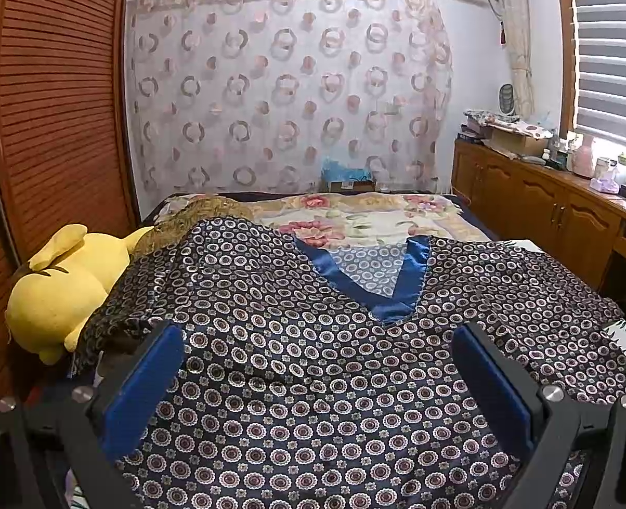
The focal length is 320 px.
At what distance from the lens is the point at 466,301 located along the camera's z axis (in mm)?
359

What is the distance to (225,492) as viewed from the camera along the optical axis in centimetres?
18.1

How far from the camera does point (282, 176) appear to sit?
2.112 m

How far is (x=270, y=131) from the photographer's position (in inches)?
77.48

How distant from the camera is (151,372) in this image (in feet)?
0.268

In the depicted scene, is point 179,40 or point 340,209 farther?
point 179,40

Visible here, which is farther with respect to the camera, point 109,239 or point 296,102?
point 296,102

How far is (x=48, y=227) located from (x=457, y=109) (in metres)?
2.447

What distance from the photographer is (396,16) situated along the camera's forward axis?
1.649 m

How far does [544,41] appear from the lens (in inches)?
51.89

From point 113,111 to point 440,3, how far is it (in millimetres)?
2175

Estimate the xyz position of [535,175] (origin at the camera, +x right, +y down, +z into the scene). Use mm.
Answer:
(1179, -398, 1351)

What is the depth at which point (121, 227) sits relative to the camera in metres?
1.101

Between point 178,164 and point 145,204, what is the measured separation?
404mm

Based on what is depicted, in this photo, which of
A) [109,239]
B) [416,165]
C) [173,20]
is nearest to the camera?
[109,239]

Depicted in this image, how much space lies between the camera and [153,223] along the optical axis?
47.55 inches

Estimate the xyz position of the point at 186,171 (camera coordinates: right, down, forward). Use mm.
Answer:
(-869, -555, 2019)

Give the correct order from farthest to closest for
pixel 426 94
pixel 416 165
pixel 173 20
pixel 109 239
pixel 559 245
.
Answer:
pixel 416 165 > pixel 426 94 > pixel 173 20 > pixel 559 245 > pixel 109 239

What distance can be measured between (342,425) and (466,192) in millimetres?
2202

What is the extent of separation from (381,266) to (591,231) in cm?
124.5

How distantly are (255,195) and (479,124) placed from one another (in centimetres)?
153.0

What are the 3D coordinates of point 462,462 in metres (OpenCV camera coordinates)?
(0.115, 0.166, 0.192)

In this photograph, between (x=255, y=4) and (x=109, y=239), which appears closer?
(x=109, y=239)
